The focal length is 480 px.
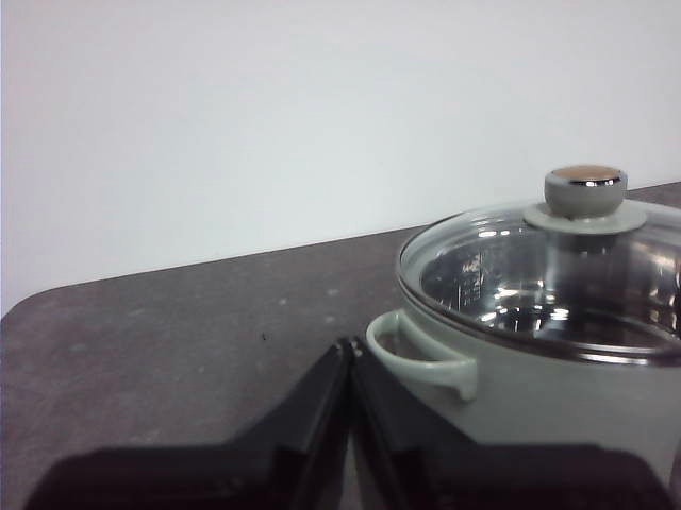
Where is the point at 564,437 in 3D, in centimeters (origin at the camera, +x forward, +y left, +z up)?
(23.2, -10.3, -8.7)

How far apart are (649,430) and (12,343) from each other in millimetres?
664

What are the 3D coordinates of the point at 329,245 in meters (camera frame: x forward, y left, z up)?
(0.812, 0.032, 0.016)

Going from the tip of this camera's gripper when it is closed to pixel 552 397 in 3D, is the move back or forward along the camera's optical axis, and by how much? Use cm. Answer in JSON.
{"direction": "forward", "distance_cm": 9.6}

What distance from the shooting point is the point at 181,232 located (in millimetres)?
785

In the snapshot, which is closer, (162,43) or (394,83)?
(162,43)

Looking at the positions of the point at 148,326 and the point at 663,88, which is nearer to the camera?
the point at 148,326

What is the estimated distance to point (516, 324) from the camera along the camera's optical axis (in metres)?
0.39

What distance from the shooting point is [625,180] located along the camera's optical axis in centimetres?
28.5

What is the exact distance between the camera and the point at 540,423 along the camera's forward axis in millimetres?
236

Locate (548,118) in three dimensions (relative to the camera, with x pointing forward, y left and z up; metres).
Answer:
(0.853, -0.352, 0.241)

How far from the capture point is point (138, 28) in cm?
67.3

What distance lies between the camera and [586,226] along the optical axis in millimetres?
286

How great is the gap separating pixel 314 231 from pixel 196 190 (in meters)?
0.20

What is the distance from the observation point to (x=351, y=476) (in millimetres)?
345

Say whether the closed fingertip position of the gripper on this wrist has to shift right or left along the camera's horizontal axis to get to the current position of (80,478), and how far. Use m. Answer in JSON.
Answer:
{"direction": "left", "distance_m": 0.029}

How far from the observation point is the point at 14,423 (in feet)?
1.45

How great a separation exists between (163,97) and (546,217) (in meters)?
0.60

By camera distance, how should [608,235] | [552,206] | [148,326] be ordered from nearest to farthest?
[608,235] < [552,206] < [148,326]

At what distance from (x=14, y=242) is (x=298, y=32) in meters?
0.53

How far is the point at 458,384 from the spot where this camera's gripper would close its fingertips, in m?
0.14

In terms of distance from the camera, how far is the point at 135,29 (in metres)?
0.67

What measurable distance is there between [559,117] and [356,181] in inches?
14.86

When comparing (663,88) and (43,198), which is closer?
(43,198)

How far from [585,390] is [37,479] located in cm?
39.6

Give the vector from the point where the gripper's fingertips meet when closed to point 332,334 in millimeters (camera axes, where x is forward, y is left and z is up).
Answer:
(403, 17, -61)

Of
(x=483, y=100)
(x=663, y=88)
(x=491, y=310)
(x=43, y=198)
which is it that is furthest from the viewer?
(x=663, y=88)
